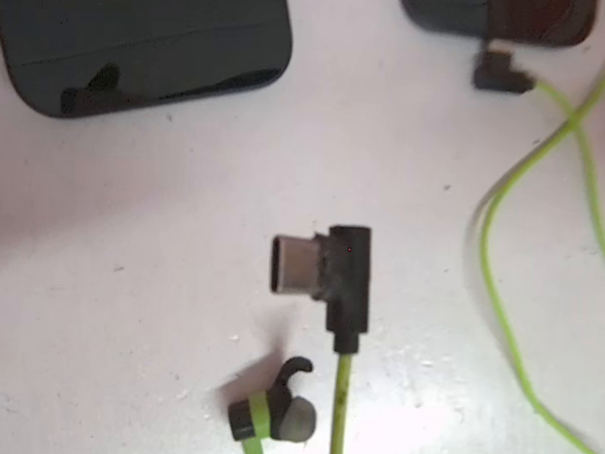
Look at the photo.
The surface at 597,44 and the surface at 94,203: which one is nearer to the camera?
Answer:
It looks like the surface at 94,203 is nearer.
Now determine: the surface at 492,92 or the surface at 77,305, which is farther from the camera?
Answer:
The surface at 492,92 is further.
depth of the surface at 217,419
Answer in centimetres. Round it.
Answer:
17 cm from the camera.
